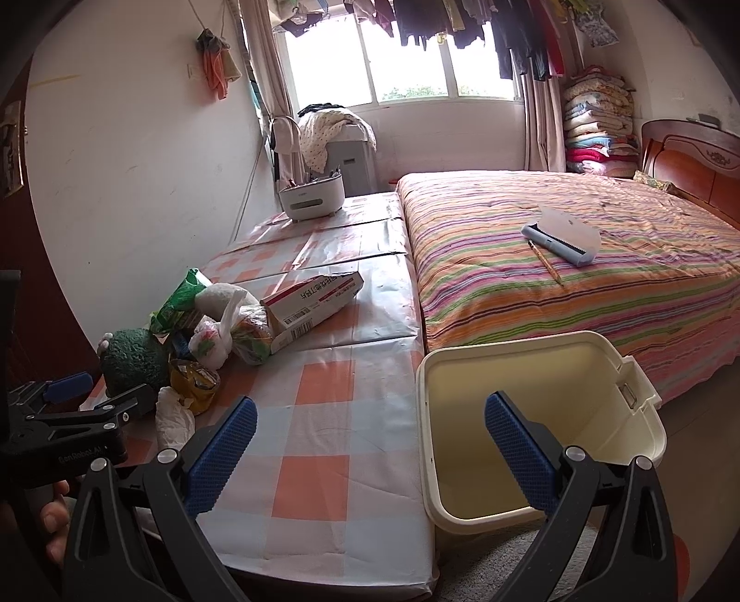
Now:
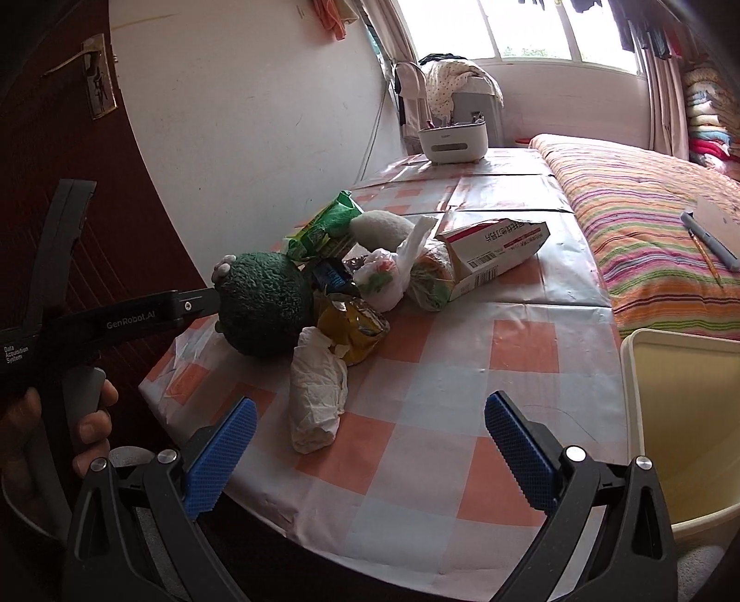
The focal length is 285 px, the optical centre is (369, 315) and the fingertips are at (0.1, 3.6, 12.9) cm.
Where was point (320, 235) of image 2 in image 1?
[170, 311]
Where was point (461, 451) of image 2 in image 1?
[272, 468]
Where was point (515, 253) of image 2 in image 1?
[329, 304]
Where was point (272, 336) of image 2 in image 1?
[144, 396]
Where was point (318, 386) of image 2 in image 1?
[171, 429]
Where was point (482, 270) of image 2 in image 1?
[296, 325]
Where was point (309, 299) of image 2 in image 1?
[166, 365]
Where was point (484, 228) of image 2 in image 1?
[299, 288]
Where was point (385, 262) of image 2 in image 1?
[207, 332]
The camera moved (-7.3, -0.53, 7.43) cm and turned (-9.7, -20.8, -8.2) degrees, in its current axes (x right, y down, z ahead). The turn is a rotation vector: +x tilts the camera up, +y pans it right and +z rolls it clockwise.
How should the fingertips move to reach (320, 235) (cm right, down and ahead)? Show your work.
In image 1: (170, 311)
Lens distortion: too large to triangulate
Depth by eye ≈ 27.6 cm
Right of the camera ≈ -5.0 cm
Down from the camera ≈ -8.1 cm
From the fingertips = (right, down, depth) - fingertips = (-5.0, -8.1, 27.6) - (0.1, 3.6, 12.9) = (-5.1, -11.7, 14.7) cm
If I closed now, would that point be between the fingertips? no
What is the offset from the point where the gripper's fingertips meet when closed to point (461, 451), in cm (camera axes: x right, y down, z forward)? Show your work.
In image 1: (272, 468)
Lens distortion: too large to triangulate
Depth by eye ≈ 15.7 cm
Right of the camera ≈ 5.7 cm
Down from the camera ≈ 8.5 cm
From the fingertips = (right, down, depth) - fingertips = (5.7, 8.5, 15.7) - (0.1, 3.6, 12.9) = (5.6, 4.9, 2.8) cm
If I closed now, would that point be between the fingertips? no
